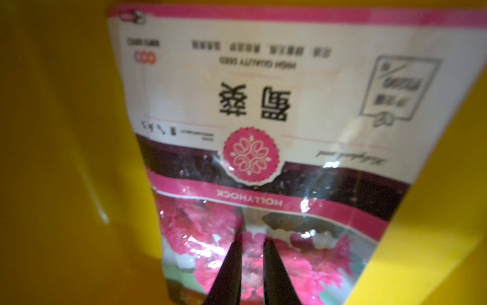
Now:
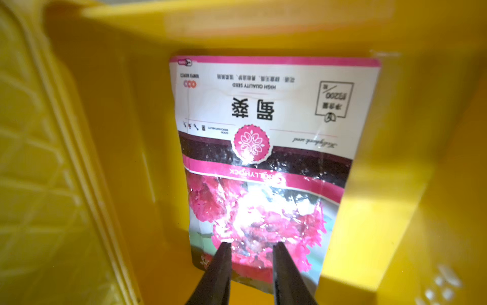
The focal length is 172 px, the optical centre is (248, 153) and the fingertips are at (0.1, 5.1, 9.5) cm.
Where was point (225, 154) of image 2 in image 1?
[209, 171]
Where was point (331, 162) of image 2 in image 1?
[374, 185]
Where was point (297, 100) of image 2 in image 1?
[332, 90]
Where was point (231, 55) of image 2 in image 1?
[216, 3]
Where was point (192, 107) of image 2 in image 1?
[153, 97]
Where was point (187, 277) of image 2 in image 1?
out of view
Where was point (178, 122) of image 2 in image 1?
[132, 119]
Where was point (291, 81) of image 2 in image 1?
[325, 56]
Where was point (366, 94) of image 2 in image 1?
[458, 82]
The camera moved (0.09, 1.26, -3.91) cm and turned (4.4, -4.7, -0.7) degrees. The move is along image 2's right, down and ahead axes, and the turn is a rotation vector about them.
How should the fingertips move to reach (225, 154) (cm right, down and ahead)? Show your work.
Match in image 1: (209, 171)
Lens distortion: small
With the camera's turn undone = (209, 171) rotated by (-4.4, 4.7, 0.7) degrees = (223, 184)
Parallax in y = 184 - 154 = 30 px
Pixels from centre = 184 - 153 = 31 px
Depth = (focal length × move down - pixels from centre × move ahead) / parallax = (172 × 1.26 - 31 × (-3.91)) / 30 = (216.72 - (-121.21)) / 30 = 337.93 / 30 = 11.3 cm
Right of the camera = (x - centre x) × depth / focal length = (225 - 248) × 11.3 / 172 = -1.5 cm
Down from the camera = (y - centre y) × depth / focal length = (154 - 153) × 11.3 / 172 = 0.1 cm
Offset = (right, down, depth) - fingertips = (-1.5, 0.1, 11.3) - (0.1, 5.1, 9.5) = (-1.6, -5.0, 1.8) cm
Would the fingertips close on that exact spot? no
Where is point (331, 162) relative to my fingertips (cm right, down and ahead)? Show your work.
Match in image 1: (374, 185)
Lens distortion: small
With the camera's turn undone = (374, 185) rotated by (-4.4, 4.7, 0.7) degrees = (399, 203)
Parallax in x = 399 - 331 = 68 px
Pixels from centre = 399 - 248 = 151 px
Depth = (focal length × move right - pixels from centre × move ahead) / parallax = (172 × 0.09 - 151 × (-3.91)) / 68 = (15.48 - (-590.41)) / 68 = 605.89 / 68 = 8.9 cm
Right of the camera = (x - centre x) × depth / focal length = (331 - 248) × 8.9 / 172 = 4.3 cm
Down from the camera = (y - centre y) × depth / focal length = (162 - 153) × 8.9 / 172 = 0.5 cm
Offset = (right, down, depth) - fingertips = (4.3, 0.5, 8.9) - (0.1, 5.1, 9.5) = (4.2, -4.6, -0.6) cm
Would the fingertips close on that exact spot? no
